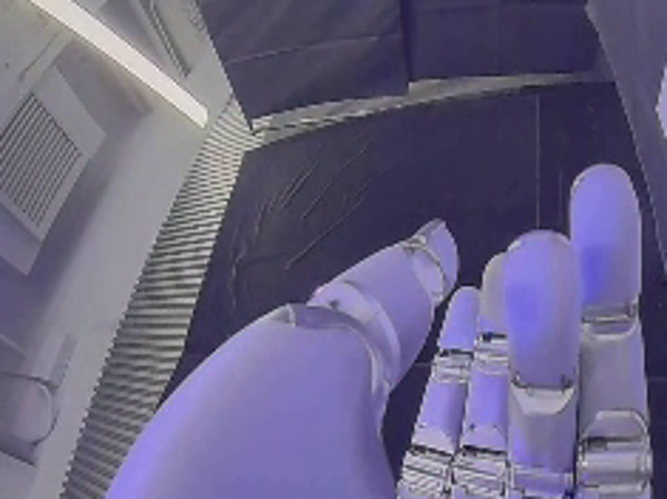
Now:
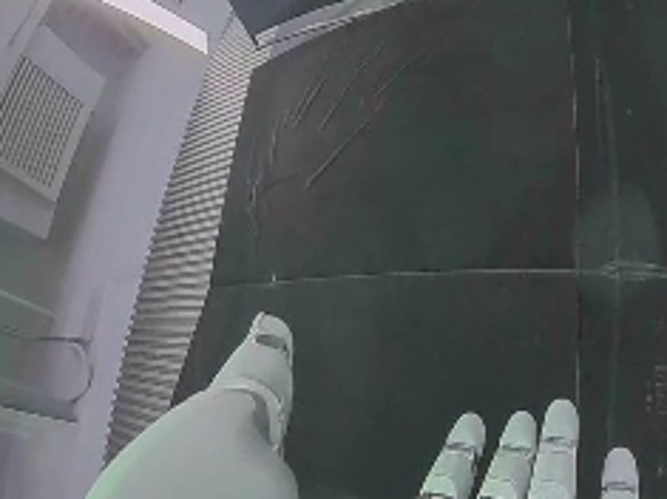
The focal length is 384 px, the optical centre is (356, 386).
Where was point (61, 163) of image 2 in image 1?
[52, 204]
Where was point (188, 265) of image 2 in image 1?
[164, 327]
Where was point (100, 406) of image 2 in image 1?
[60, 453]
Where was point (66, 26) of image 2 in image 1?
[75, 74]
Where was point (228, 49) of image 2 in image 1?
[224, 129]
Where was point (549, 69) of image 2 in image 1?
[517, 181]
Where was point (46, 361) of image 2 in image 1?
[12, 397]
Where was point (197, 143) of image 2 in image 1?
[185, 212]
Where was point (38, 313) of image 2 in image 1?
[9, 347]
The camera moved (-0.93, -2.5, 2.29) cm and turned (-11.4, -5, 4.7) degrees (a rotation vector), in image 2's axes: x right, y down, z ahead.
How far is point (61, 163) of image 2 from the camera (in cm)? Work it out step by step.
Match in image 1: (52, 204)
Lens distortion: too large to triangulate
Depth ≈ 135.3 cm
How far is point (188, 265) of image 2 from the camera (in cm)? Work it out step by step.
Match in image 1: (164, 327)
Lens distortion: too large to triangulate
Depth ≈ 117.5 cm
